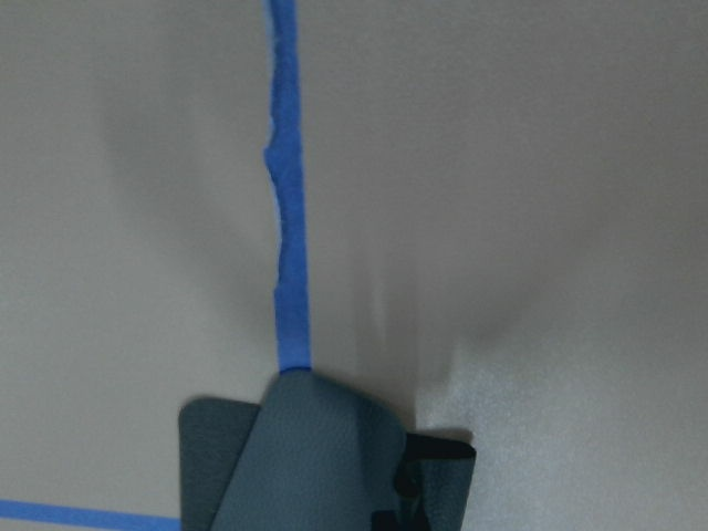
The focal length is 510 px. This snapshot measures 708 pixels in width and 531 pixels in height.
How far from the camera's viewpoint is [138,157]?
0.135 meters

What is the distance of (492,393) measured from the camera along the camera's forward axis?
154 mm

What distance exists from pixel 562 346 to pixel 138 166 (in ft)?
0.417

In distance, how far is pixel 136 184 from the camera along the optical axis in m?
0.138

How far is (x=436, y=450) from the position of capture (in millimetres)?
160

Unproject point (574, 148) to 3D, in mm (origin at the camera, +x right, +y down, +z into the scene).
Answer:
(53, -28, 122)

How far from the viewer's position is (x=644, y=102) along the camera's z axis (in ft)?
0.382

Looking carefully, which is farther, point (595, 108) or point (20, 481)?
point (20, 481)

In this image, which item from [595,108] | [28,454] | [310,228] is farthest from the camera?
[28,454]

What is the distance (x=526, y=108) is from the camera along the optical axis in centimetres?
12.0

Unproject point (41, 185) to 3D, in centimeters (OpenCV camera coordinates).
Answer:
(-8.7, -2.2, 14.2)

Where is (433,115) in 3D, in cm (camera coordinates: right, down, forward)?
(1.9, -3.6, 12.3)

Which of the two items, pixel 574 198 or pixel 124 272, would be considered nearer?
pixel 574 198

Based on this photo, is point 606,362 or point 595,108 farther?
point 606,362

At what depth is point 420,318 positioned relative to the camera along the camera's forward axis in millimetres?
146

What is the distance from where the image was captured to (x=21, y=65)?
0.128 m

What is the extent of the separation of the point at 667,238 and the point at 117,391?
0.560ft

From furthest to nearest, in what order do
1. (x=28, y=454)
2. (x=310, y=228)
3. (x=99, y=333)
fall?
(x=28, y=454)
(x=99, y=333)
(x=310, y=228)

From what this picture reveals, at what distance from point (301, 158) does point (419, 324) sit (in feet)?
0.188

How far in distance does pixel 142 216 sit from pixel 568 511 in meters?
0.164

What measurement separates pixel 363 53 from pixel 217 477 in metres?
0.145

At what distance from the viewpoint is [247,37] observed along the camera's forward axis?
120 millimetres

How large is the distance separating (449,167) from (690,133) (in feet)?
0.182
